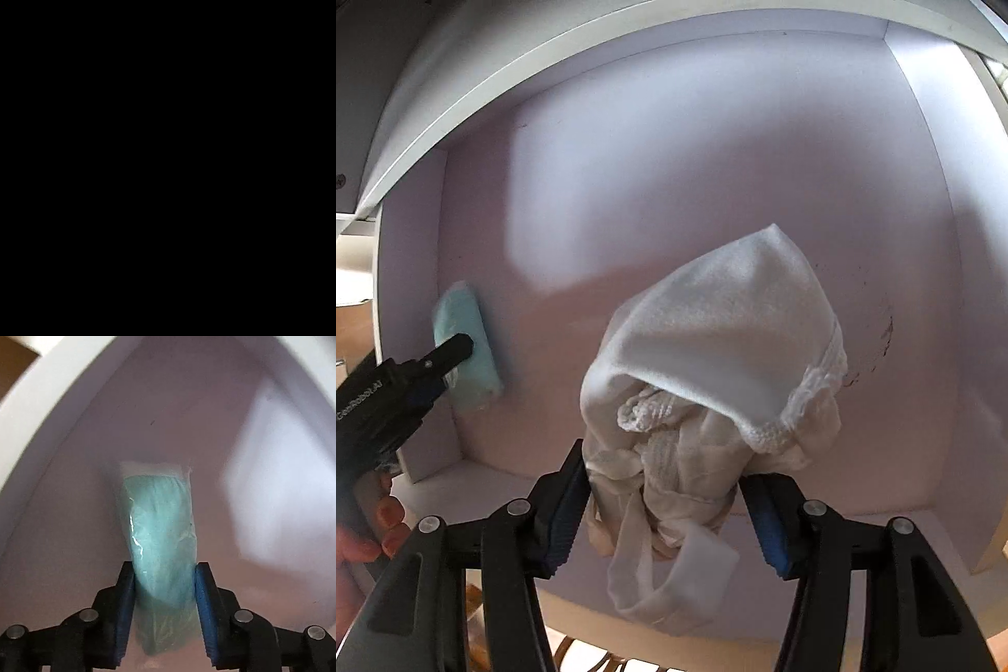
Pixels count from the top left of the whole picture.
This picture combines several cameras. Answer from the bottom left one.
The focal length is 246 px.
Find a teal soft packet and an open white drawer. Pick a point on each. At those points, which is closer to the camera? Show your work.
Teal soft packet: at (163, 521), depth ≈ 11.7 cm
Open white drawer: at (27, 386), depth ≈ 7.1 cm
Compare the depths: 7.1 < 11.7
Closer to the camera: open white drawer
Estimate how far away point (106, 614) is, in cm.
8.2
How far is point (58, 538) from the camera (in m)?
0.14
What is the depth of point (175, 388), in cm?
16.8
